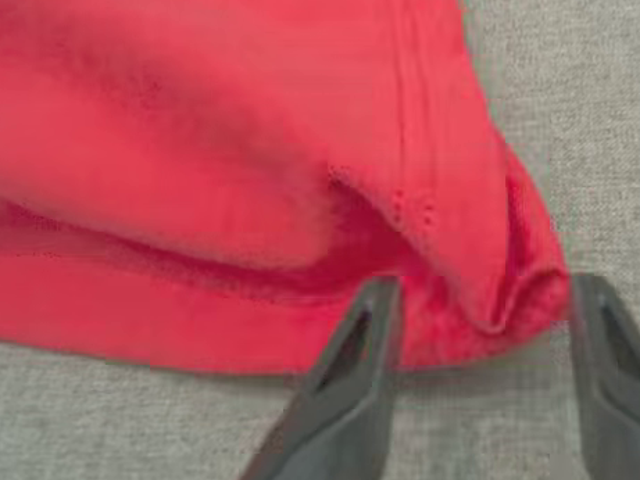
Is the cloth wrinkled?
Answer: Yes, the cloth has visible folds and wrinkles.
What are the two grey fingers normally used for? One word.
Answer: Gripping
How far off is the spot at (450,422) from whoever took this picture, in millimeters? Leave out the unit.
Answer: 130
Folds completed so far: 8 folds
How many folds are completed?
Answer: 8 folds
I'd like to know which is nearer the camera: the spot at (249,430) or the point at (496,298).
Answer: point at (496,298)
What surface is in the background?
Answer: Grey woven fabric
